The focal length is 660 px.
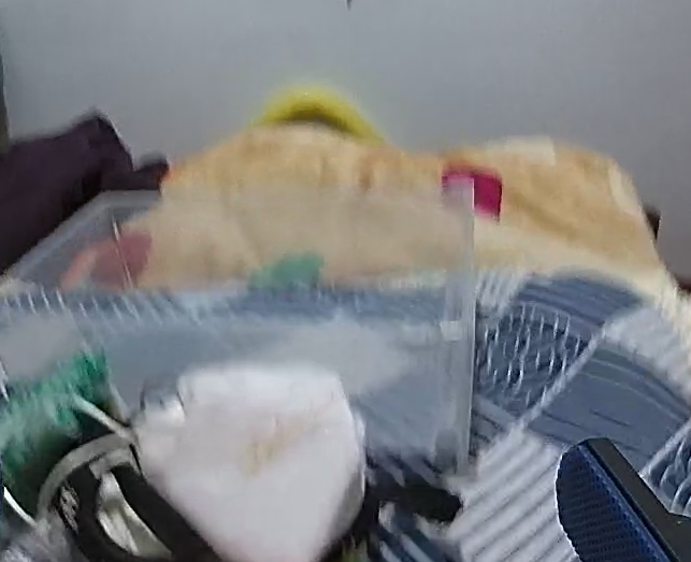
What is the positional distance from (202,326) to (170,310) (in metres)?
0.178

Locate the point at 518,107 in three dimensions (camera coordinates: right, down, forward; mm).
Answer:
(442, -430, 1599)

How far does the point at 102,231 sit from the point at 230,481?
0.283 m

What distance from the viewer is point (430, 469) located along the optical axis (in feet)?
0.965

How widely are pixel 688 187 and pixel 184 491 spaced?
69.02 inches

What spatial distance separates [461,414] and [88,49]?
1.707 meters

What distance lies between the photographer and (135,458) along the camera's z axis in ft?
0.762

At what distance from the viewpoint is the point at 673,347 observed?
33.7 cm

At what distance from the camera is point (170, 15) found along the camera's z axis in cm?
159.2

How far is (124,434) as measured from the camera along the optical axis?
243 mm

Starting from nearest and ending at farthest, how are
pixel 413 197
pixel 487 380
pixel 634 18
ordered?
1. pixel 487 380
2. pixel 413 197
3. pixel 634 18

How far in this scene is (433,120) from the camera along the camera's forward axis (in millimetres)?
1644

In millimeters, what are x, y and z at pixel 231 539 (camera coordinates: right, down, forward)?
(-34, 80, 192)

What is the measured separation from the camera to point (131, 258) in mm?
462

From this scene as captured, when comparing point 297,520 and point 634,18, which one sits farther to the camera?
point 634,18

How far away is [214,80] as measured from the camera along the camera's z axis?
1659 millimetres

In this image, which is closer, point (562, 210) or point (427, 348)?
point (427, 348)

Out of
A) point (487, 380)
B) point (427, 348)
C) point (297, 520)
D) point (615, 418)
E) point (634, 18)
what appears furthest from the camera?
point (634, 18)

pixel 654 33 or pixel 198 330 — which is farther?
pixel 654 33

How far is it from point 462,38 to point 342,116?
0.364 metres

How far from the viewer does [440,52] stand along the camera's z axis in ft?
5.136

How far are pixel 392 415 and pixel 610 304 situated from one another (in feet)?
0.542

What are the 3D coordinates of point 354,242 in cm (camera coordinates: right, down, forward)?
(0.6, -2.5, 43.2)
